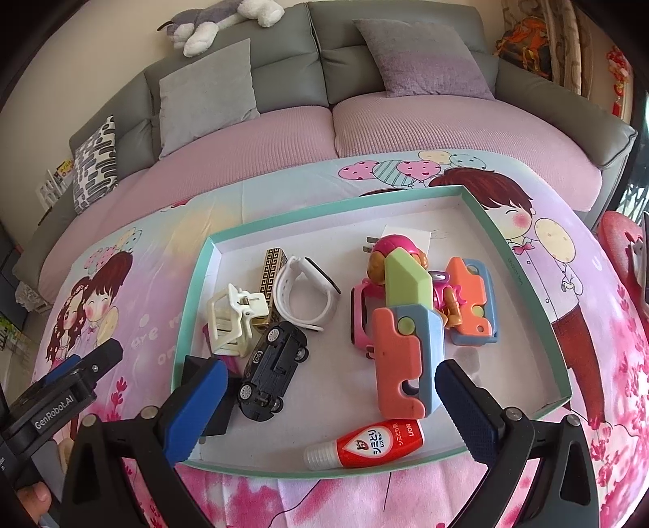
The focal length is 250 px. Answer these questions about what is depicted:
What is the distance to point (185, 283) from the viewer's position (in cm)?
26.6

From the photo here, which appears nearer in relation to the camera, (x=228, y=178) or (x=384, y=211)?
(x=384, y=211)

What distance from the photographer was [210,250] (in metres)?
0.257

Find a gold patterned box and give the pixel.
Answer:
(270, 275)

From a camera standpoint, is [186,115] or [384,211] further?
[186,115]

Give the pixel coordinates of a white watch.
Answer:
(304, 293)

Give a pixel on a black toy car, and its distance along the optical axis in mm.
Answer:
[271, 373], 162 mm

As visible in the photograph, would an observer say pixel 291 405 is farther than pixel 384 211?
No

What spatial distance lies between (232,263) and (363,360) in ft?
0.583

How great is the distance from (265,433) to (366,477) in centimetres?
7.9

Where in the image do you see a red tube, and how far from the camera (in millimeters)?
[365,442], 128 millimeters

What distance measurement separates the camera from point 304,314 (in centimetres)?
20.9

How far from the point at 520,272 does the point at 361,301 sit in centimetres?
13.7

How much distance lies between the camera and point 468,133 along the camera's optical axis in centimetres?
38.3

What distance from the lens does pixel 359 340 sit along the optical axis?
17.0 cm

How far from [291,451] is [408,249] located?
0.532 feet

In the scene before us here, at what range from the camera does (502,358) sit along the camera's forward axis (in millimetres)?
152

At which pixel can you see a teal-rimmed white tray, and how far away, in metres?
(506, 365), 0.147 metres

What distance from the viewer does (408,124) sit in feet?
1.376

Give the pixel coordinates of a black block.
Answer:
(220,412)

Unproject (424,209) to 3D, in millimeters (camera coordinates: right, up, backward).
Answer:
(104, 84, -249)

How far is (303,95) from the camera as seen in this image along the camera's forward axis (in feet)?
2.332

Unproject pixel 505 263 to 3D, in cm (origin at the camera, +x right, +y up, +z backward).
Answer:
(15.7, 2.1, -18.2)
